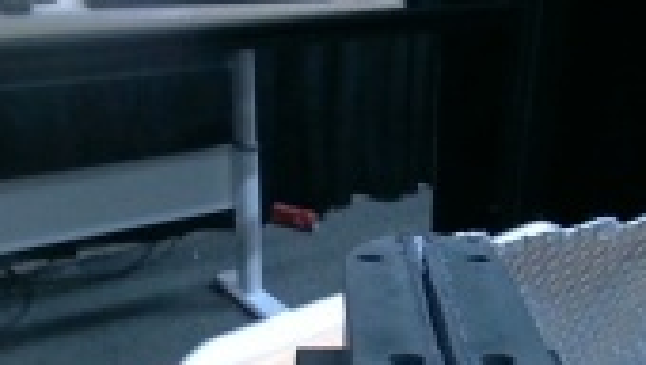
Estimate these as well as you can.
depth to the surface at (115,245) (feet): 7
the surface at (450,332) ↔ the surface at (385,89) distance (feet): 8
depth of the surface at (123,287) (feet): 7
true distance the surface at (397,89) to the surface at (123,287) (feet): 3
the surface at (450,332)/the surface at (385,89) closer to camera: surface at (450,332)
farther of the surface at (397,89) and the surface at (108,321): surface at (397,89)
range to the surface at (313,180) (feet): 8
